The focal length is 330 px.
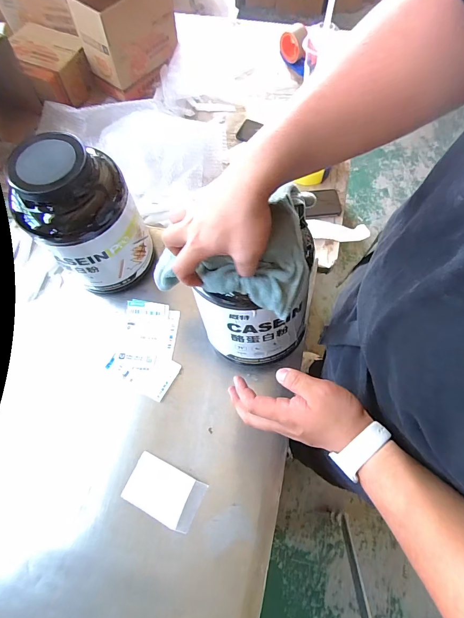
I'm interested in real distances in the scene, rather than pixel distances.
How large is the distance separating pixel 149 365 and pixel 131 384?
0.05 meters

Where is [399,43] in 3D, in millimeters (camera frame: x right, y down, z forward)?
(127, -201, 251)

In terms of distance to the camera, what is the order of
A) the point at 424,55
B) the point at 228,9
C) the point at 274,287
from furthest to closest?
the point at 228,9, the point at 274,287, the point at 424,55

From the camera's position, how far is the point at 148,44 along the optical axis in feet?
3.00

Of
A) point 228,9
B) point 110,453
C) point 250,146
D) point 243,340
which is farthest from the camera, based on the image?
point 228,9

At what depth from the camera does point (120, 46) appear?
86.5cm

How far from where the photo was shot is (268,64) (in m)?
1.04

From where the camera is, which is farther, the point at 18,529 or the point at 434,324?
the point at 18,529

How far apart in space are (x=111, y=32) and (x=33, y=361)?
0.82 meters

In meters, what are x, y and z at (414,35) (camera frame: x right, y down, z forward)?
(0.136, -0.204, 0.248)

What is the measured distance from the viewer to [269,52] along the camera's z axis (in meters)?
1.06

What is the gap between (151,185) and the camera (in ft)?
2.68

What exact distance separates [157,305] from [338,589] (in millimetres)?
1220

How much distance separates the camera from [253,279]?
388 mm

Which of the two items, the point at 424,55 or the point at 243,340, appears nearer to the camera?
the point at 424,55

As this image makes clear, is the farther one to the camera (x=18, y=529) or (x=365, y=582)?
(x=365, y=582)

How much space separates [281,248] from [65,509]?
1.830ft

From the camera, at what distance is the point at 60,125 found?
89.6 cm

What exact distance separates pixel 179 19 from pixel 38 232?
1033mm

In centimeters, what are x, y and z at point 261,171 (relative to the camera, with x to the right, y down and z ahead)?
(2.7, -12.5, 30.1)

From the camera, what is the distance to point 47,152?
488mm

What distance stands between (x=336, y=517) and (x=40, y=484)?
949 mm

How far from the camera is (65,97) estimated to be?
3.072ft
